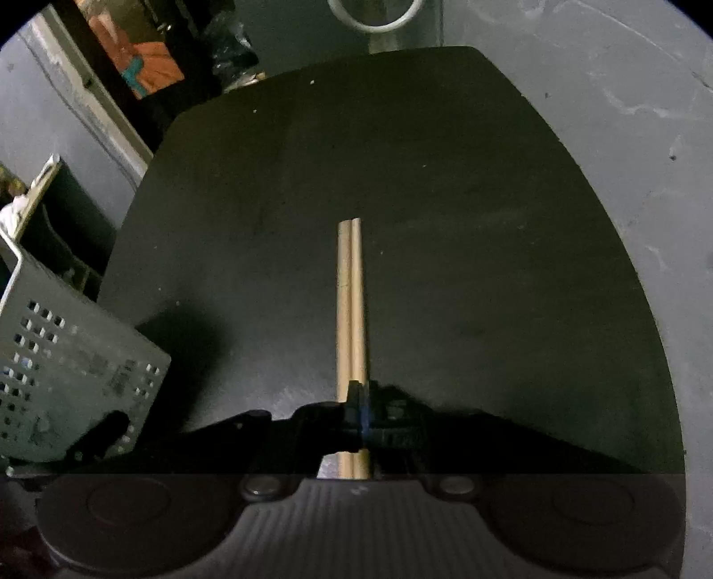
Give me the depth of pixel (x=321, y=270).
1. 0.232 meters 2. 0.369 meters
1
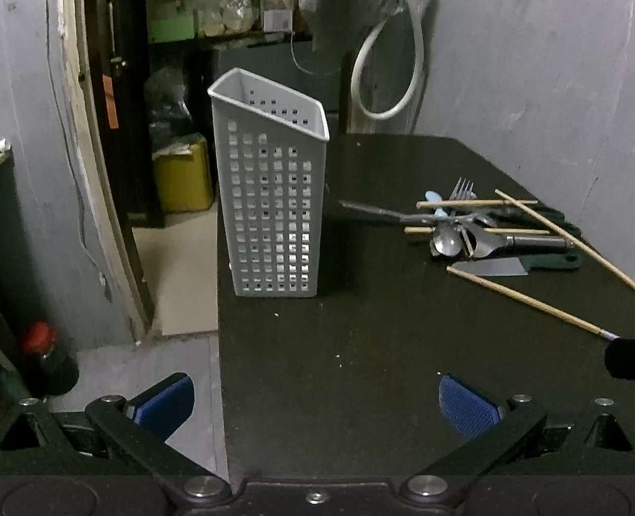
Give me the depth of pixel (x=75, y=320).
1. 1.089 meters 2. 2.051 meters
1
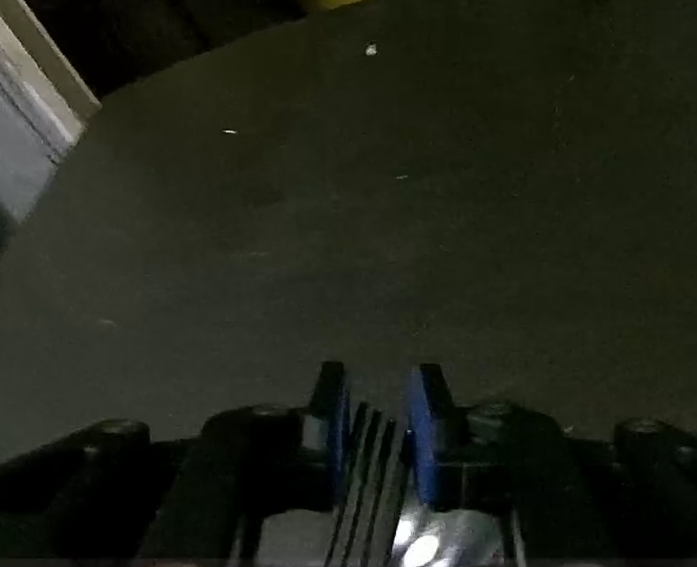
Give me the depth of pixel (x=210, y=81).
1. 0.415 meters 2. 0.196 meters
1
